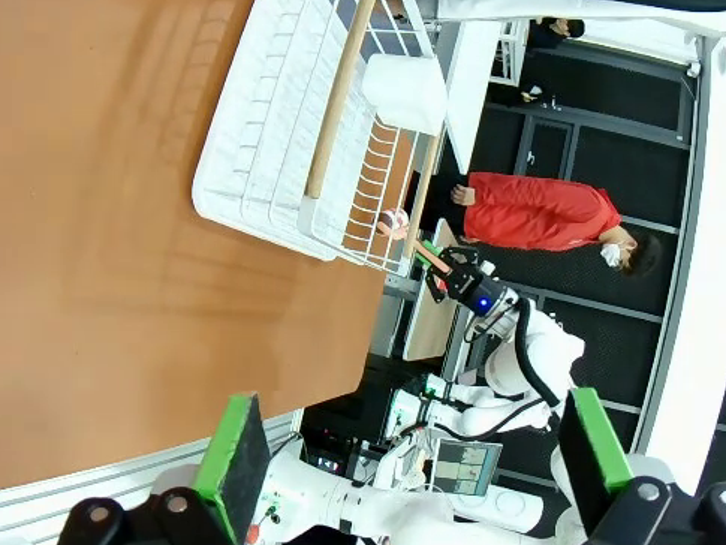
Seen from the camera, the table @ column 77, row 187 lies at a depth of 0.363 meters.
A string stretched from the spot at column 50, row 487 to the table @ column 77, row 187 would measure 0.332 meters.
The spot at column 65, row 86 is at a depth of 0.324 meters.
